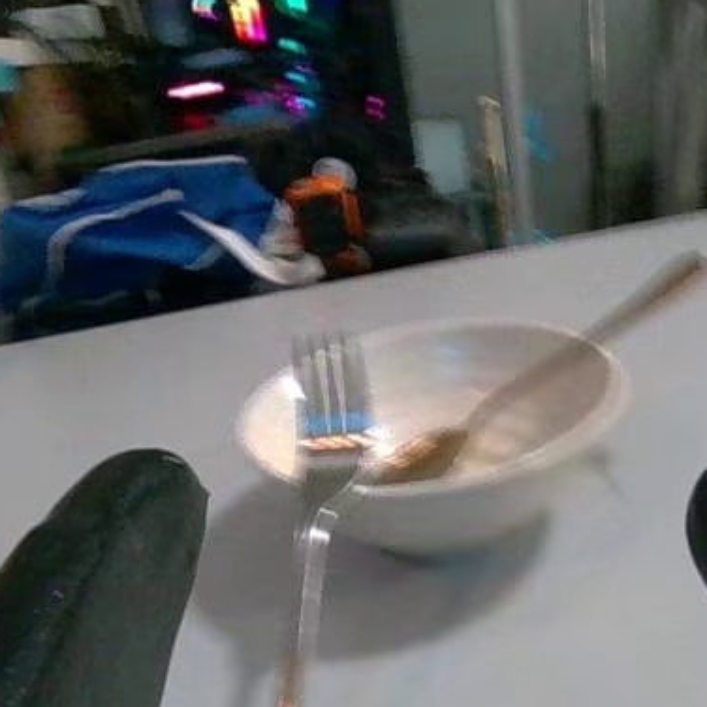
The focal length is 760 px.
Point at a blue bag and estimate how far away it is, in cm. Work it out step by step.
Position in the image: (141, 219)
Endpoints: (148, 162), (159, 282)
Size in pixels = sqrt((159 - 148)^2 + (282 - 162)^2) = 121 px
True size ≈ 12.8 cm
Depth = focal length * true size / size in pixels = 760 * 12.8 / 121 = 80.4 cm
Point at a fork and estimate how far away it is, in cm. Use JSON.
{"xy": [329, 403], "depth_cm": 28.5}
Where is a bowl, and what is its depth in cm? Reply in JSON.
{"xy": [429, 369], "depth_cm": 37.4}
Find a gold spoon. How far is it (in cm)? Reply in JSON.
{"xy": [425, 457], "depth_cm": 32.9}
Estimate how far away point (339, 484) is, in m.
0.259
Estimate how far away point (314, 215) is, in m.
0.799
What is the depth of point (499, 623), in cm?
27.7
